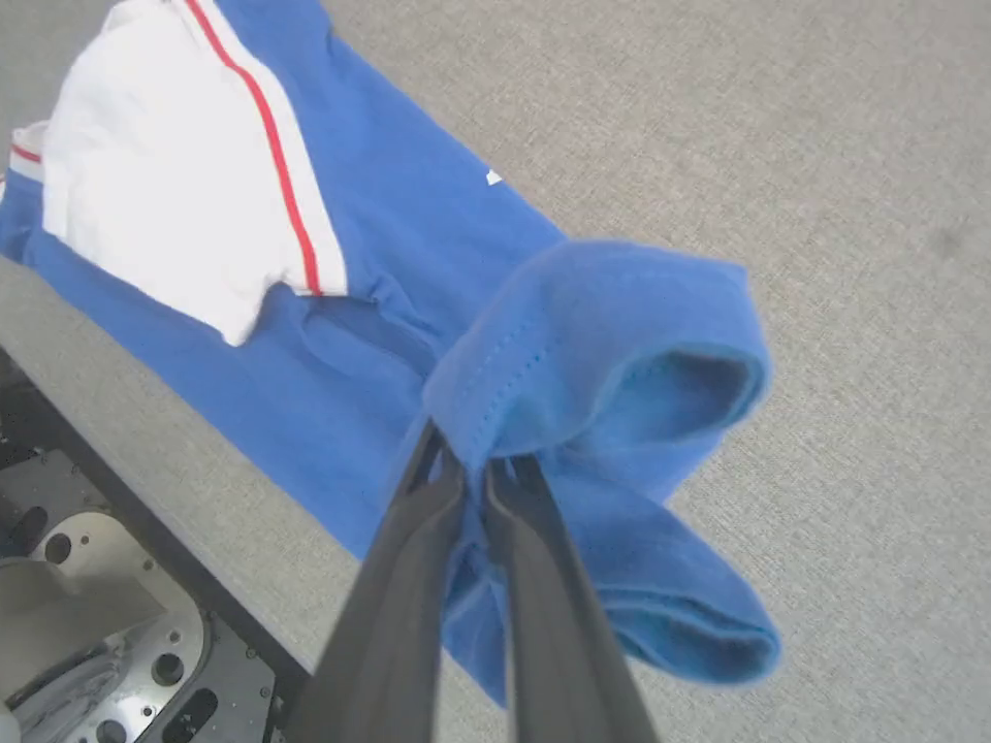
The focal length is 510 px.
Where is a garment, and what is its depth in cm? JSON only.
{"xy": [308, 367], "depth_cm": 21.2}
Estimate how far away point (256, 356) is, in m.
0.215
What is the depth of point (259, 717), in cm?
41.7
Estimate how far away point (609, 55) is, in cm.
23.0
